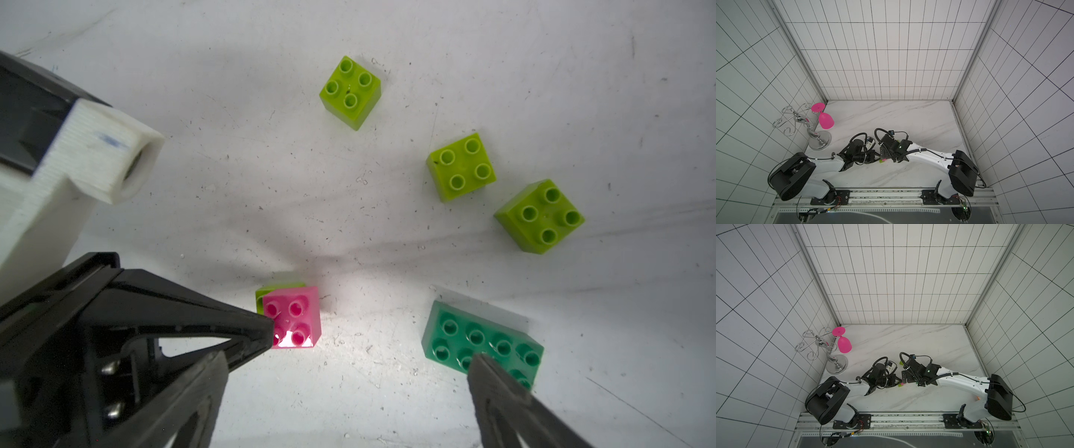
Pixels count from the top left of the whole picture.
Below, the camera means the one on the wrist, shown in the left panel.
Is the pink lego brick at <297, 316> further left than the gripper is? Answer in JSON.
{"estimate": true}
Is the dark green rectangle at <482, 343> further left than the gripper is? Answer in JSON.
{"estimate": false}
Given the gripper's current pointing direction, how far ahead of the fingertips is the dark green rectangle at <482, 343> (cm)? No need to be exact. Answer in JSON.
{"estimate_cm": 4}
